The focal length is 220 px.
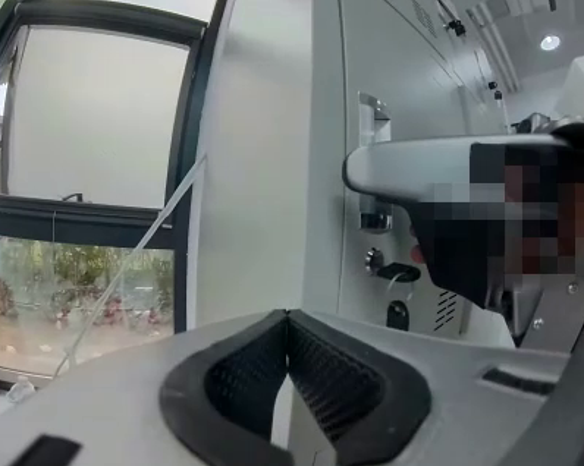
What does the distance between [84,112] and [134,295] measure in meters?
0.77

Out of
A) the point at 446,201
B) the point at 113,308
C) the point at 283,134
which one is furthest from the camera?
the point at 113,308

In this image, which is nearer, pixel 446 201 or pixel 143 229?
pixel 446 201

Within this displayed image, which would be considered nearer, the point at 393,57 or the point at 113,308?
the point at 393,57

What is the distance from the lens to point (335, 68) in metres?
0.13

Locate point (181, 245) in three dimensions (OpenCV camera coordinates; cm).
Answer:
(-36.9, 4.8, 69.7)

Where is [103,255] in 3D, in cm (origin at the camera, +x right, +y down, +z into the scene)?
(-69.1, 10.4, 67.0)

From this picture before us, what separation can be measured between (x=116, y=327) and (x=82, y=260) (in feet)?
1.18

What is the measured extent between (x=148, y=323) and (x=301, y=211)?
1029 millimetres

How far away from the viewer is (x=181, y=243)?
69.6cm

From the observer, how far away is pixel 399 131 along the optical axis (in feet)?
0.58

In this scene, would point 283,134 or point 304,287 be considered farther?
point 283,134

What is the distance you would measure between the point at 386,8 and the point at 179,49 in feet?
3.08

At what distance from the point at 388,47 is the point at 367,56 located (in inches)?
1.98

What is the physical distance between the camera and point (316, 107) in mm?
128

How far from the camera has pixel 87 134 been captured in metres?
0.60

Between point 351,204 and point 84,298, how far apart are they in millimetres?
1037

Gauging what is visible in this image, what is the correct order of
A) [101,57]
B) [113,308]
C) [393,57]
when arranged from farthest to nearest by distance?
[113,308], [101,57], [393,57]

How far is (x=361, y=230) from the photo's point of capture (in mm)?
154

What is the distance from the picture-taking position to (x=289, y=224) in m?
0.14

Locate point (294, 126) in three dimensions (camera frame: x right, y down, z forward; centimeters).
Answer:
(0.2, -7.3, 14.0)

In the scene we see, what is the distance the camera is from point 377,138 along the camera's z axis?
0.518 feet

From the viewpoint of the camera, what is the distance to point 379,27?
0.539ft
